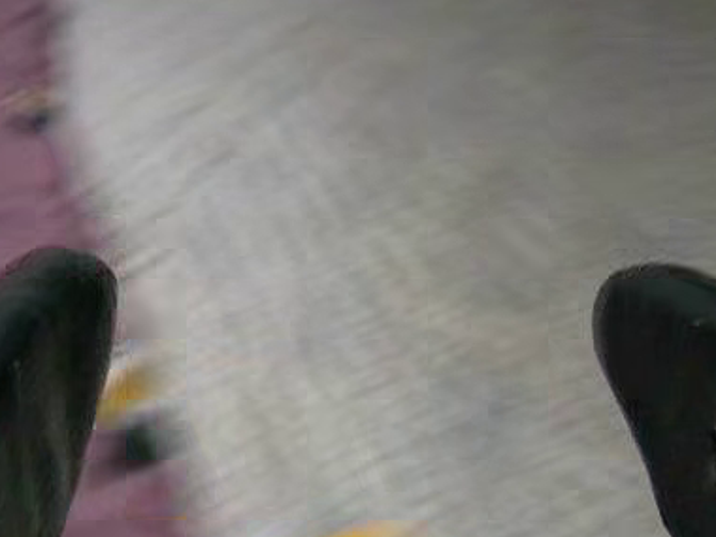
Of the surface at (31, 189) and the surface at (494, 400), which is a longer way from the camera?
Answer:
The surface at (31, 189).
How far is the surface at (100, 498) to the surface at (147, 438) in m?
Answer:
Approx. 0.063 m.
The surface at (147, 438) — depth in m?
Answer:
Approx. 0.507 m.
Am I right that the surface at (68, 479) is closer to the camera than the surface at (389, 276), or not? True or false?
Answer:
True.
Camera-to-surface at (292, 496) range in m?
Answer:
Approx. 0.479 m.
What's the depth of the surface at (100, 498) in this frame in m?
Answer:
Approx. 0.450 m.
